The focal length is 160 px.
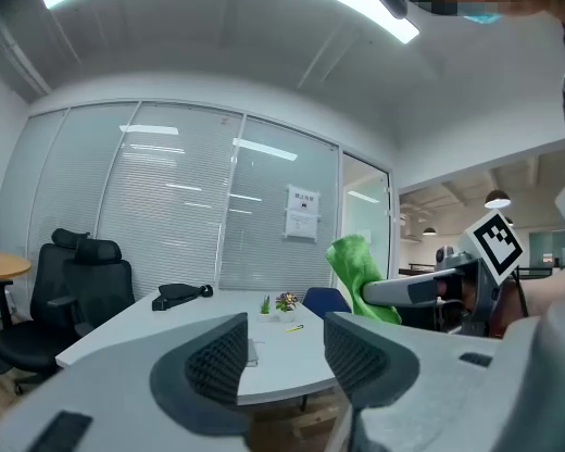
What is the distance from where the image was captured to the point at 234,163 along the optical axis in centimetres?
136.2

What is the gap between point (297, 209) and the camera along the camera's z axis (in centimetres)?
150.5

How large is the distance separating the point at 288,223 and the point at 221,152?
0.867m

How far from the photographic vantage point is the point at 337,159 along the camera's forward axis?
175.8 centimetres

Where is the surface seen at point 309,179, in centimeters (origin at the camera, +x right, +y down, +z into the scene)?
(26.3, -46.2, 159.1)

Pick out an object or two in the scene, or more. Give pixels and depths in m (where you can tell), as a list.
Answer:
- notebook (251,352)
- cloth (353,276): 0.170 m

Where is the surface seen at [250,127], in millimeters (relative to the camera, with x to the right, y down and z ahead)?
(-310, -953, 1447)

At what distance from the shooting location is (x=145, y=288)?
39.66 inches

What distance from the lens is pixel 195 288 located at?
1028 mm

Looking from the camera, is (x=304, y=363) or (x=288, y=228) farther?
(x=288, y=228)

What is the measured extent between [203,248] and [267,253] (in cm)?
52.6

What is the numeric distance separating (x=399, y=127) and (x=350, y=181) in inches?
62.74

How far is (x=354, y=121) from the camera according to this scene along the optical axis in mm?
1947

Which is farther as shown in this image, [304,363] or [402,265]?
[402,265]

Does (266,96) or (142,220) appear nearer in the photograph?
(142,220)

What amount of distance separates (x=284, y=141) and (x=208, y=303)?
5.071ft

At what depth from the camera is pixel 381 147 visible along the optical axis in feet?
6.813

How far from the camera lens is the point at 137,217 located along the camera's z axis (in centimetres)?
105.2
